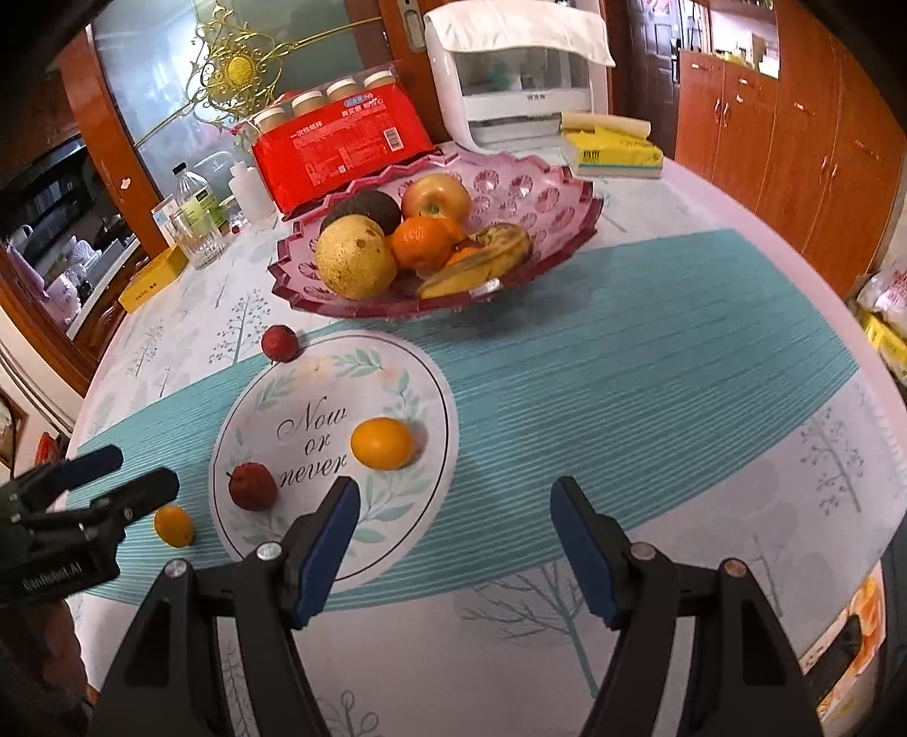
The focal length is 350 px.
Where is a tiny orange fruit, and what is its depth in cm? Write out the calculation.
Pixel: (382, 444)
Edge pixels: (382, 416), (382, 470)
Apparent size = 470 − 416 = 54 px
True size ≈ 3.0 cm
Distance = focal length × true size ÷ apparent size = 350 × 3.0 ÷ 54 = 19.4 cm
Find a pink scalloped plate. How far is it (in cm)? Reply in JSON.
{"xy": [530, 193], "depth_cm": 29.2}
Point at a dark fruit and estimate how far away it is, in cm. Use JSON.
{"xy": [253, 487], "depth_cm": 18.7}
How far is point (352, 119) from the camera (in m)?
0.414
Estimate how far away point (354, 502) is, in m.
0.110
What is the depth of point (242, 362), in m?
0.288
